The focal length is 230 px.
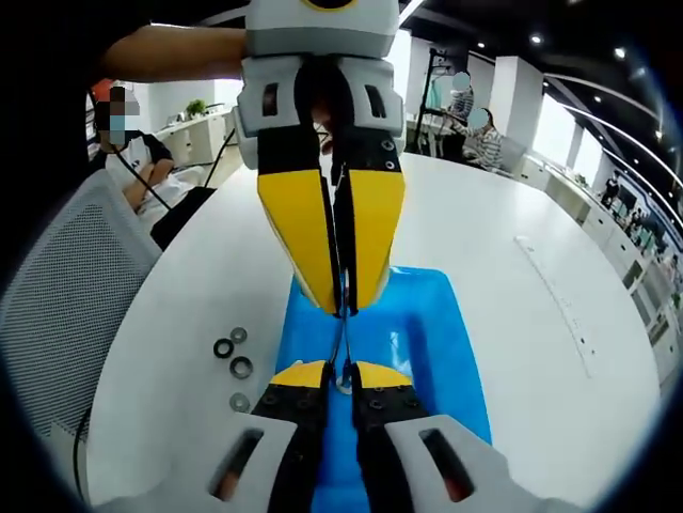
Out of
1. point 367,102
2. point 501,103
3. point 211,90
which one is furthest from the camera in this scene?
point 211,90

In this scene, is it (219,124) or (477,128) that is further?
(219,124)

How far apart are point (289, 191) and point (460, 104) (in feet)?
6.956

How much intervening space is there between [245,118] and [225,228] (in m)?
0.251

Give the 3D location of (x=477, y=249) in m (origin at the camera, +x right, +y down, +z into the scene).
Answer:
(0.201, -0.017, 0.296)

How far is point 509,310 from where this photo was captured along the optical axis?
0.213 meters

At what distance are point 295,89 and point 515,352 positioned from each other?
0.927 feet

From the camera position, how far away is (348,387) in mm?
146

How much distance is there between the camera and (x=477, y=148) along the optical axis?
5.444ft

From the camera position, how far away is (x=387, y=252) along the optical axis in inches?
2.86

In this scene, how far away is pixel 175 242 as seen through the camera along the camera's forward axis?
10.10 inches

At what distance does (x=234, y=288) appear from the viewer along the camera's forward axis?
8.33 inches

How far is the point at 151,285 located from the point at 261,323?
0.525ft

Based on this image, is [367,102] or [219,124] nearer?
[367,102]

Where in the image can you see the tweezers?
[343, 340]

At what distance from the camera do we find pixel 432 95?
1324 mm

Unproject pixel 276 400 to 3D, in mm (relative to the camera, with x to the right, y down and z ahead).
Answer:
(-24, 50, 67)

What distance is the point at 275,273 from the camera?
0.233m
